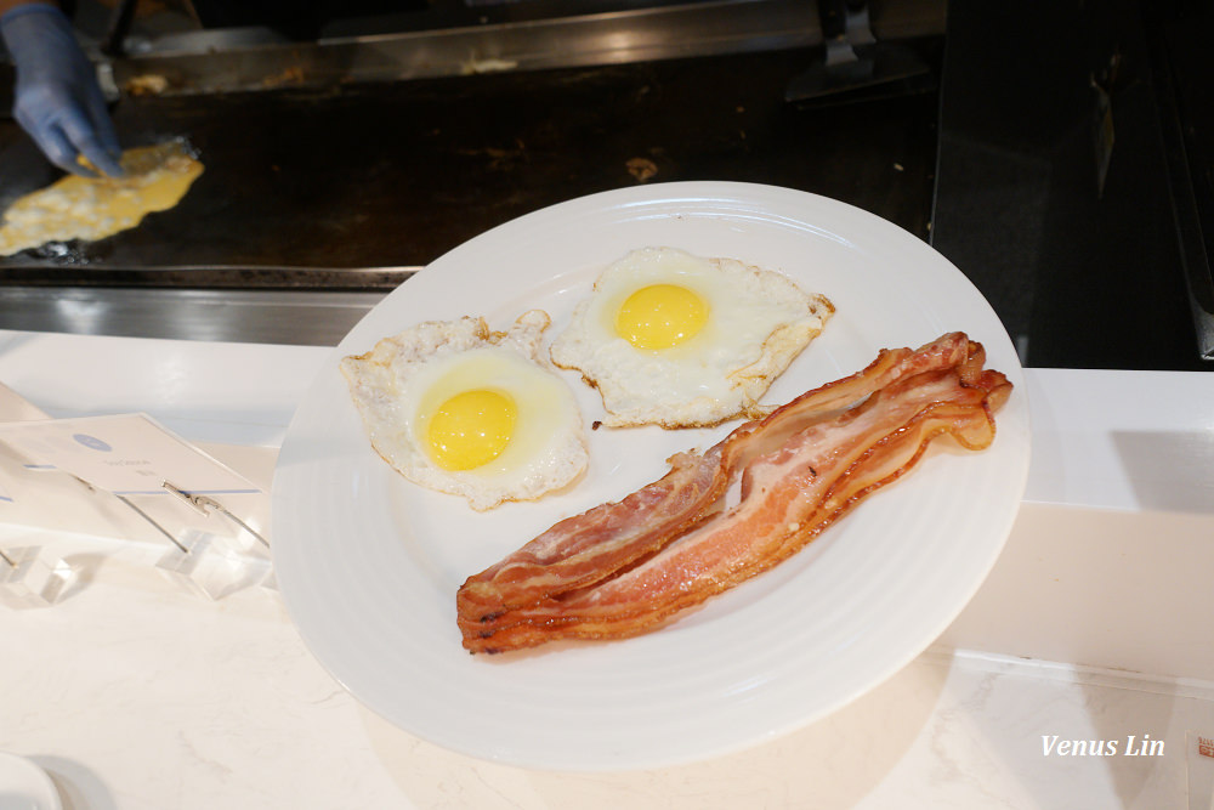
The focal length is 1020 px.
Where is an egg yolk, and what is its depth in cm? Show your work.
Pixel: (661, 316)
Endpoints: (616, 324), (707, 307)
Apparent size = sqrt((707 - 616)^2 + (324 - 307)^2) = 93 px
True size ≈ 3.7 cm
Distance from the camera = focal length * true size / apparent size = 1020 * 3.7 / 93 = 40.6 cm
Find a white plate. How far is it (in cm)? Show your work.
Pixel: (741, 638)
Endpoints: (291, 613), (1020, 383)
Apparent size = sqrt((1020 - 291)^2 + (613 - 383)^2) = 764 px
True size ≈ 24.2 cm
Distance from the camera = focal length * true size / apparent size = 1020 * 24.2 / 764 = 32.3 cm
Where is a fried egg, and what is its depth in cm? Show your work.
Pixel: (686, 338)
Endpoints: (552, 355), (829, 316)
Apparent size = sqrt((829 - 552)^2 + (355 - 316)^2) = 280 px
True size ≈ 11.1 cm
Distance from the camera = focal length * true size / apparent size = 1020 * 11.1 / 280 = 40.4 cm
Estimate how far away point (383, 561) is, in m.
0.34
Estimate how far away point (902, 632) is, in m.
0.29
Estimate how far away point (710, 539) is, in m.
0.33
